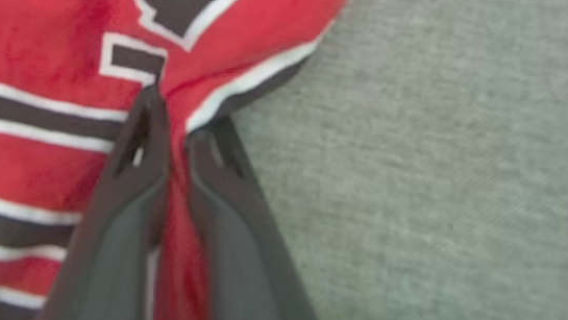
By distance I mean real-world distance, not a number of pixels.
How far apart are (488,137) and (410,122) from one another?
1.4cm

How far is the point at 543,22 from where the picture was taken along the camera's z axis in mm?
106

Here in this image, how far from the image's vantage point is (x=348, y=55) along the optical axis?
0.335 feet

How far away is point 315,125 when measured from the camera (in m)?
0.102

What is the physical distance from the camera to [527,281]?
10.6 cm

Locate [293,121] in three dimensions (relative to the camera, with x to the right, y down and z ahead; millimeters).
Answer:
(2, -8, 101)

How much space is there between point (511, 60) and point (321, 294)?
57 millimetres

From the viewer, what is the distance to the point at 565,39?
10.6 centimetres

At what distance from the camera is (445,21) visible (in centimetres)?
10.4

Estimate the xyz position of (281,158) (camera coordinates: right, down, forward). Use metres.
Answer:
(-0.001, 0.000, 0.101)

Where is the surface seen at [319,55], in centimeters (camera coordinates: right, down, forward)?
(0.7, -2.1, 10.2)

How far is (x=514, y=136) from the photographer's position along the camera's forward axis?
10.5 centimetres

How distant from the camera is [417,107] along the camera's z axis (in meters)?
0.103

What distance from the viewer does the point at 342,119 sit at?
102mm
